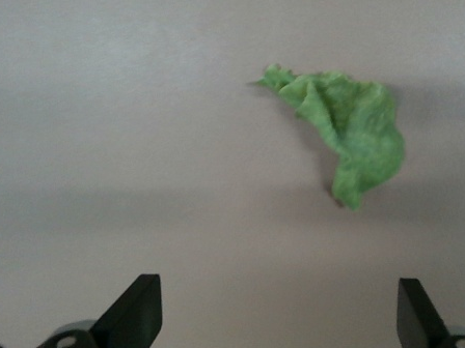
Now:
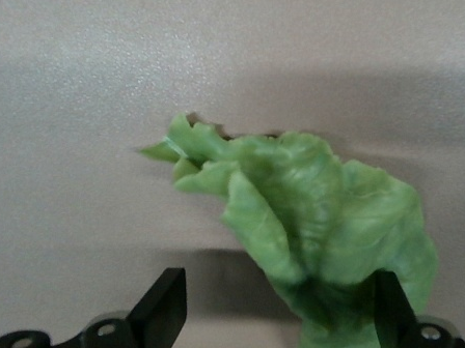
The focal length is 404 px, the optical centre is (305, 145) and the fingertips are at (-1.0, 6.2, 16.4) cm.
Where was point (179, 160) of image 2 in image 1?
[272, 86]
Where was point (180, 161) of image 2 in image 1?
[276, 84]
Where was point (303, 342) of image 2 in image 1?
[335, 173]
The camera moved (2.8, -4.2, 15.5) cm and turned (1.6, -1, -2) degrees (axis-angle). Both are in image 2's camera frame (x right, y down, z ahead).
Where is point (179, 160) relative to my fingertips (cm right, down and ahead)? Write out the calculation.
In image 1: (272, 86)
Lens distortion: small
Without the rotation = (272, 86) rotated by (-1.6, 1, 2) degrees = (281, 97)
Disparity in x = 281 − 179 = 102 px
Pixels from centre = 281 − 305 = -24 px
Depth = (focal length × move right − pixels from centre × move ahead) ÷ disparity = (404 × 2.8 − (-24) × 15.5) ÷ 102 = (1131.2 − (-372)) ÷ 102 = 1503.2 ÷ 102 = 14.7 cm
Right of the camera = (x − centre x) × depth ÷ focal length = (179 − 305) × 14.7 ÷ 404 = -4.6 cm
Down from the camera = (y − centre y) × depth ÷ focal length = (160 − 145) × 14.7 ÷ 404 = 0.5 cm
Offset = (right, down, depth) − fingertips = (-4.6, 0.5, 14.7) − (-1.0, 6.2, 16.4) = (-3.6, -5.7, -1.7) cm
Would closing now pinch that exact spot? no
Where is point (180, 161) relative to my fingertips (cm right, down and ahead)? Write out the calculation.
In image 1: (276, 84)
Lens distortion: small
Without the rotation = (276, 84) rotated by (-1.6, 1, 2) degrees = (285, 95)
Disparity in x = 285 − 180 = 105 px
Pixels from centre = 285 − 305 = -20 px
Depth = (focal length × move right − pixels from centre × move ahead) ÷ disparity = (404 × 2.8 − (-20) × 15.5) ÷ 105 = (1131.2 − (-310)) ÷ 105 = 1441.2 ÷ 105 = 13.7 cm
Right of the camera = (x − centre x) × depth ÷ focal length = (180 − 305) × 13.7 ÷ 404 = -4.2 cm
Down from the camera = (y − centre y) × depth ÷ focal length = (161 − 145) × 13.7 ÷ 404 = 0.5 cm
Offset = (right, down, depth) − fingertips = (-4.2, 0.5, 13.7) − (-1.0, 6.2, 16.4) = (-3.2, -5.7, -2.7) cm
Would closing now pinch that exact spot? no
